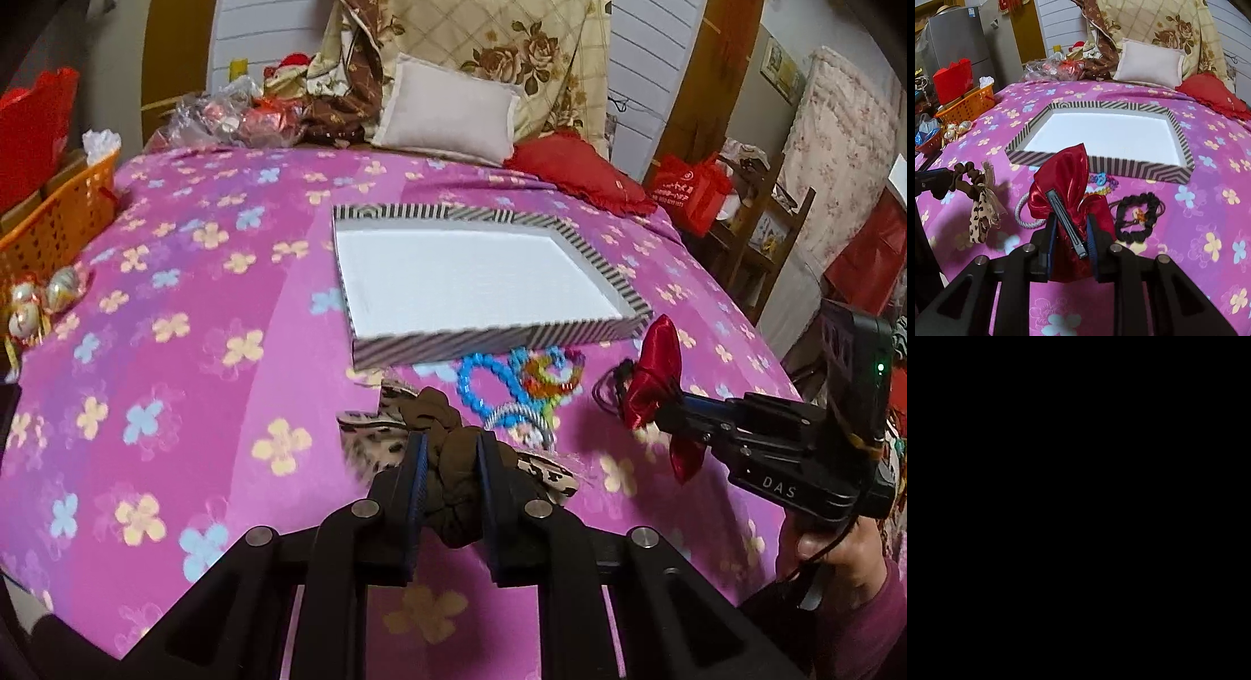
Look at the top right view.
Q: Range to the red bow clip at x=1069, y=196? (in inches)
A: 4 inches
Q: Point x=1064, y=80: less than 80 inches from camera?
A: yes
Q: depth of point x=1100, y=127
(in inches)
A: 14 inches
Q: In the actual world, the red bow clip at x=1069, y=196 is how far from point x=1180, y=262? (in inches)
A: 6 inches
